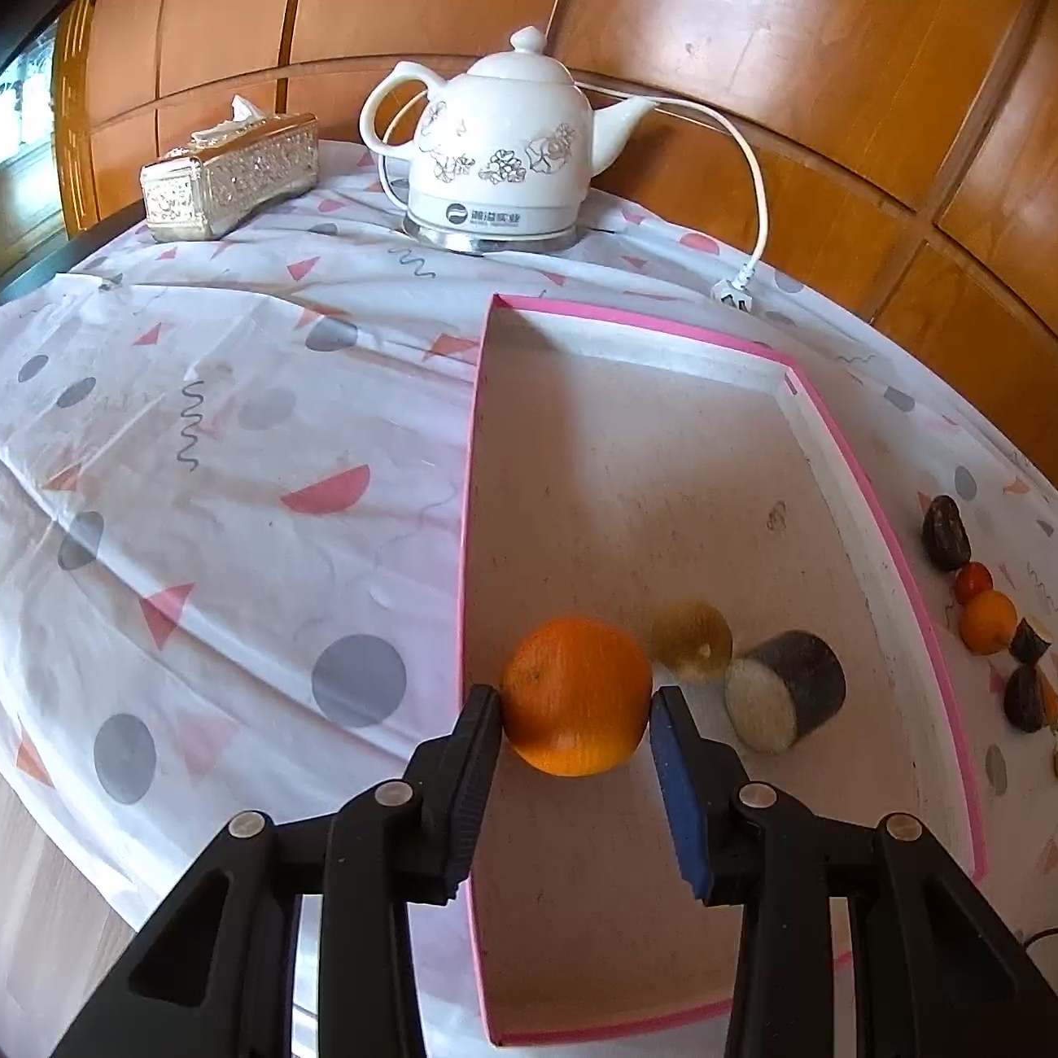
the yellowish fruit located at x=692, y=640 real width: 3 cm
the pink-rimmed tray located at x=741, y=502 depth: 22 cm
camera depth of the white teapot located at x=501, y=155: 26 cm
